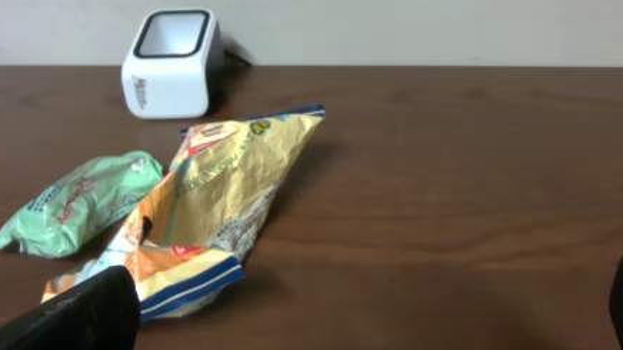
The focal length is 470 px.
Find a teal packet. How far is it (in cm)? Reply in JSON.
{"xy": [96, 195], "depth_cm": 34.1}
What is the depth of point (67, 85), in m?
0.584
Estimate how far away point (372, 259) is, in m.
0.321
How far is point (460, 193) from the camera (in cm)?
37.8
